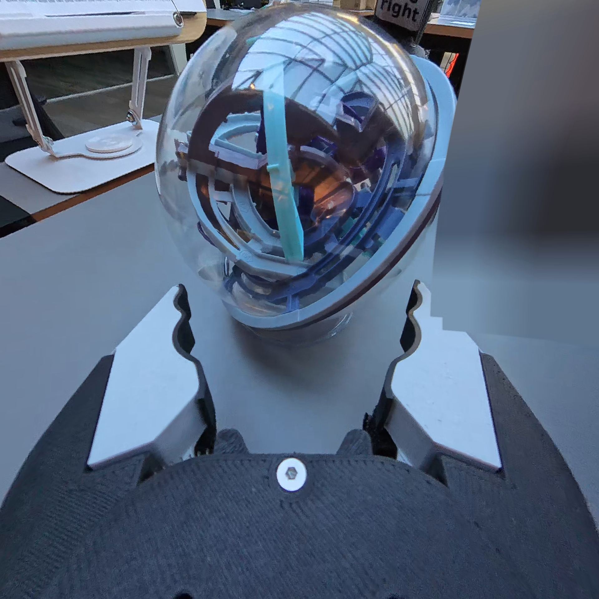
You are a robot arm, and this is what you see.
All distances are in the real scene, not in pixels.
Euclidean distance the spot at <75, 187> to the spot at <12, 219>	7.3 cm
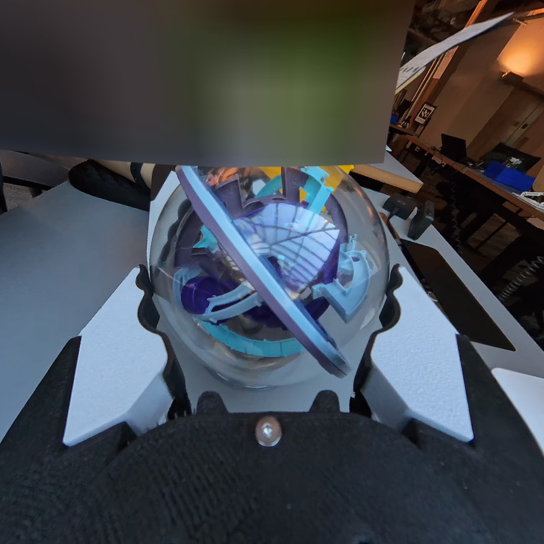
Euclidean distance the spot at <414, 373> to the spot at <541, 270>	193.7 cm
